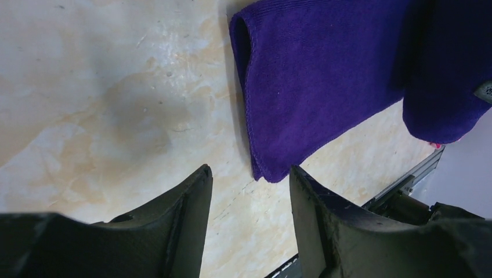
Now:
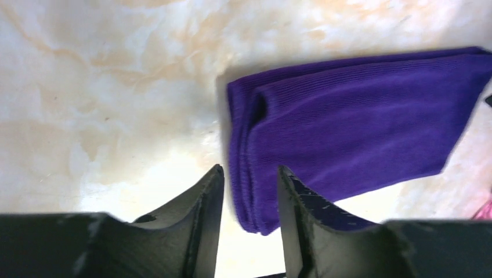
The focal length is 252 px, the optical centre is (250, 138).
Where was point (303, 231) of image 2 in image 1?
on the gripper
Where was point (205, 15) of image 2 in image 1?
[59, 148]
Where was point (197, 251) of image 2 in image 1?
on the gripper
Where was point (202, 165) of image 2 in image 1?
hidden
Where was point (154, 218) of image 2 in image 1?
on the gripper
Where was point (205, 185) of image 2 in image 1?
on the gripper
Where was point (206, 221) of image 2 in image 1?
on the gripper
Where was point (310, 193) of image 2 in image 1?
on the gripper
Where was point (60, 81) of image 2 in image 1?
out of view
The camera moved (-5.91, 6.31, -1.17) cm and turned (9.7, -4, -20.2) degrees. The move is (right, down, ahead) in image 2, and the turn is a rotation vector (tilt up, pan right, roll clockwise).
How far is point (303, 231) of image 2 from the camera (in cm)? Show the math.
Match in image 1: it moves with the camera, so can't triangulate
Depth by eye ≈ 7.5 cm
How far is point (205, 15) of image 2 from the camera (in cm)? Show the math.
Match in image 1: (59, 148)
Lens distortion: small
Without the rotation = (59, 148) rotated by (-9.7, 4, 20.2) degrees = (86, 128)
Shift in x = 86 - 205 = -119 px
Pixels from centre = 86 - 250 = -164 px
Depth = (focal length * move right - pixels from centre * move ahead) / shift = (252 * (-5.91) - (-164) * (-1.17)) / (-119) = (-1489.32 - 191.88) / (-119) = -1681.2 / (-119) = 14.1 cm
